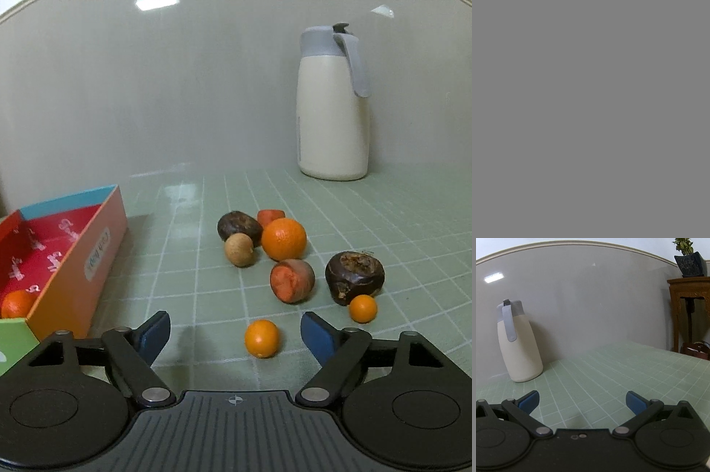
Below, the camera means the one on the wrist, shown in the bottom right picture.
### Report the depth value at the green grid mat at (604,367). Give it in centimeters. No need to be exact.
40 cm

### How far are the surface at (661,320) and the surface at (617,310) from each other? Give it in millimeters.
379 mm

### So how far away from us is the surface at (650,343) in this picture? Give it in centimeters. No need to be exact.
77 cm

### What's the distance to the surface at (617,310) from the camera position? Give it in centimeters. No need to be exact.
63 cm

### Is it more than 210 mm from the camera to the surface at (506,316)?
yes

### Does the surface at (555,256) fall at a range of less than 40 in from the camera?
yes

